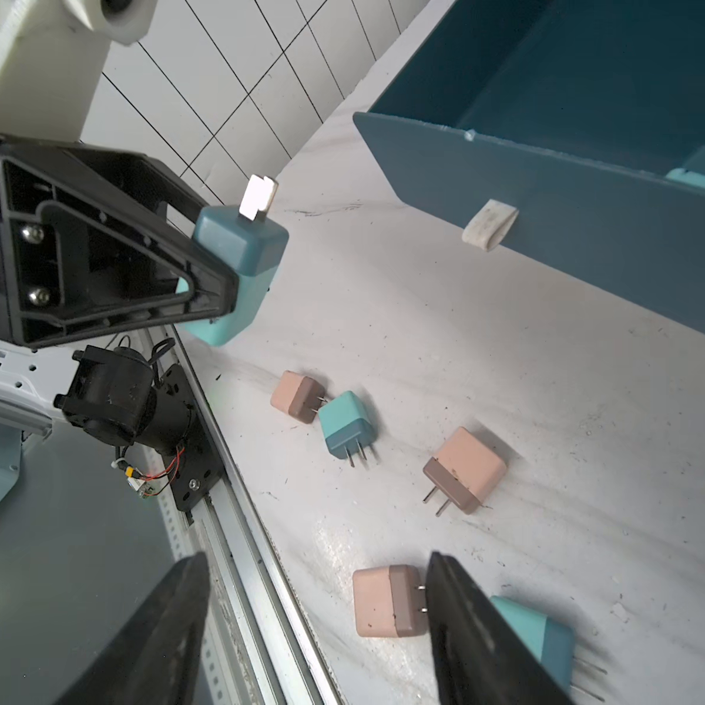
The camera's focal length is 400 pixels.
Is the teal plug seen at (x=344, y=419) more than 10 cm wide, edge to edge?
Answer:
No
